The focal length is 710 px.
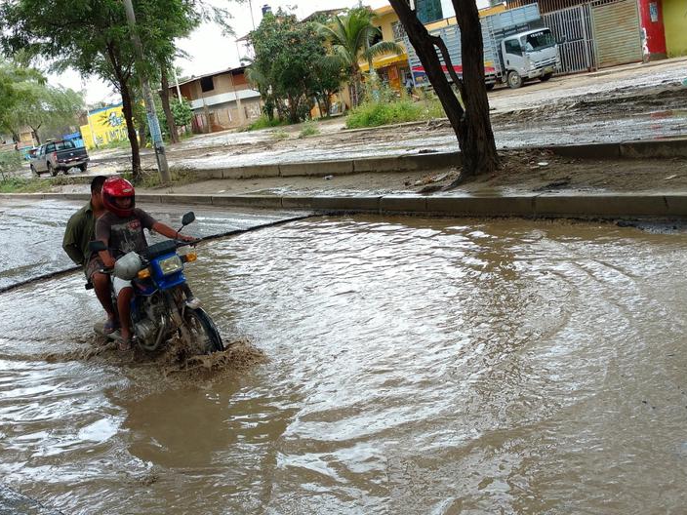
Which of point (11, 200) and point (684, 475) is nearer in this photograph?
point (684, 475)

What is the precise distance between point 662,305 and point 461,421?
1974 millimetres

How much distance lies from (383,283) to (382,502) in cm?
352

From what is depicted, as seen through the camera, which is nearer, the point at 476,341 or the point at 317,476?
the point at 317,476

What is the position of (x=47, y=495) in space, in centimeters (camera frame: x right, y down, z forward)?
(-157, 126, 375)

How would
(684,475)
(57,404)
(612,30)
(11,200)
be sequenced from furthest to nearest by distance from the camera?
(612,30), (11,200), (57,404), (684,475)

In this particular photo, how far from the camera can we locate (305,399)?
173 inches

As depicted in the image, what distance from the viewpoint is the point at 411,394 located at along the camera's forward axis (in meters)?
4.17

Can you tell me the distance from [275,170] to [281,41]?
2635cm

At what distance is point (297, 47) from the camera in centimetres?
4042

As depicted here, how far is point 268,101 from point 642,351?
43.2 meters

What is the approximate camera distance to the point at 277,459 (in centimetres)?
373

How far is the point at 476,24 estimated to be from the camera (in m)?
10.1

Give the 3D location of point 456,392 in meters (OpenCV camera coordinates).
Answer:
(0.66, 0.79, 4.10)

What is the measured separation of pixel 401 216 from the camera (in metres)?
9.90

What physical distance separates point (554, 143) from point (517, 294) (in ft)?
22.6

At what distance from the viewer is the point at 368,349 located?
4.99 meters

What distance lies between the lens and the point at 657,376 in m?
3.82

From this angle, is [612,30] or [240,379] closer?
[240,379]

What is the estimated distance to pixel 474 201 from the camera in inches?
355

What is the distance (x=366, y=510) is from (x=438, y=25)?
3895 cm

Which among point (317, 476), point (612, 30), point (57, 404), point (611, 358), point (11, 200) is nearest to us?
point (317, 476)

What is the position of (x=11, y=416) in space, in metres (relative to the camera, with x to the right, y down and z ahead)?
(-2.30, 1.11, 4.90)
